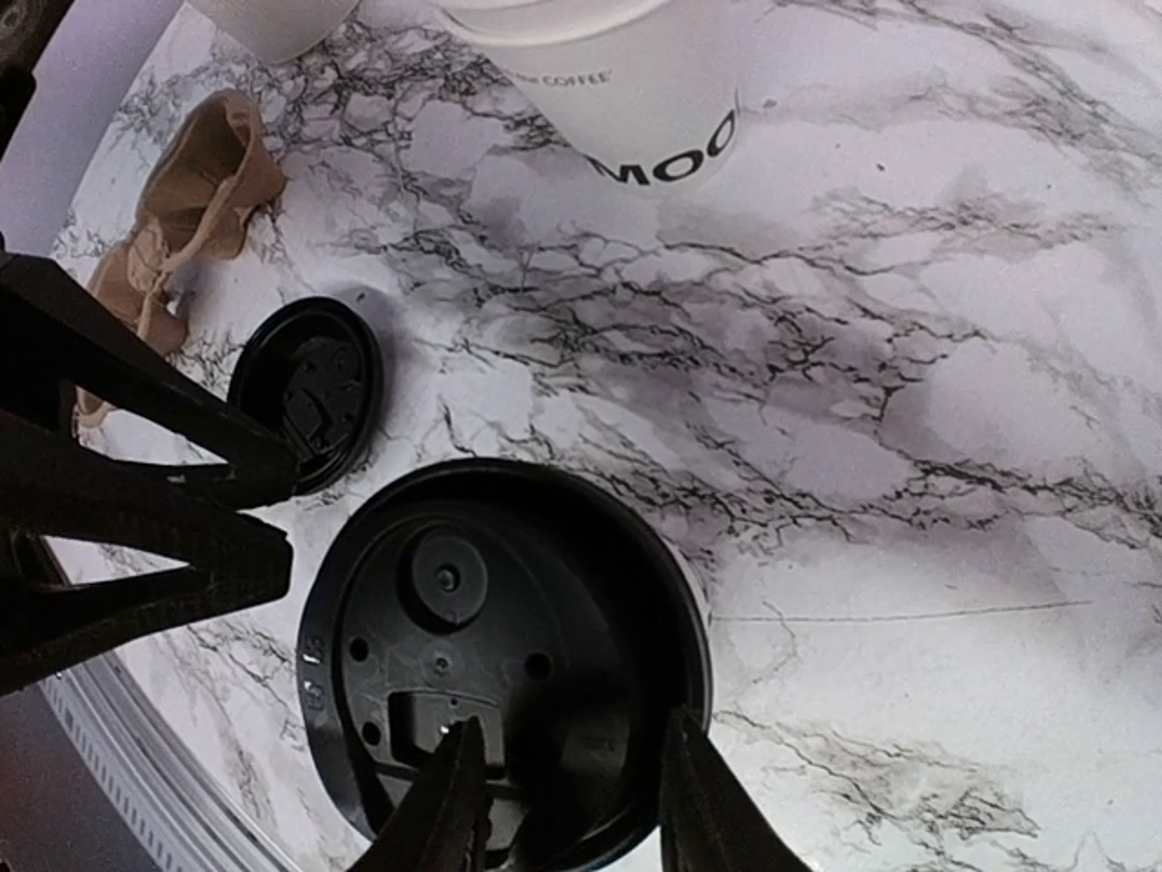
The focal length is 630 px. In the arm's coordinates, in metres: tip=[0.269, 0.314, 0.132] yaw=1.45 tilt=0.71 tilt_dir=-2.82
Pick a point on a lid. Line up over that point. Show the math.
Lid: pixel (492, 636)
Spot straight below the gripper: (574, 747)
Gap right in the picture ≈ -0.014 m
Gap up in the picture ≈ 0.018 m
Picture right, in the arm's axes = (cos(yaw), sin(yaw)) = (cos(1.45), sin(1.45)) = (0.121, 0.993)
Picture up, in the arm's axes = (-sin(yaw), cos(yaw)) = (-0.993, 0.121)
Move = gap right * picture right + gap up * picture up = -0.014 * (0.121, 0.993) + 0.018 * (-0.993, 0.121) = (-0.020, -0.012) m
New position = tip + move = (0.269, 0.314) + (-0.020, -0.012) = (0.249, 0.302) m
Distance to move = sqrt((-0.020)^2 + (-0.012)^2) = 0.023 m
Lined up before moving (within 0.02 m)? 0.023 >= 0.02, so no
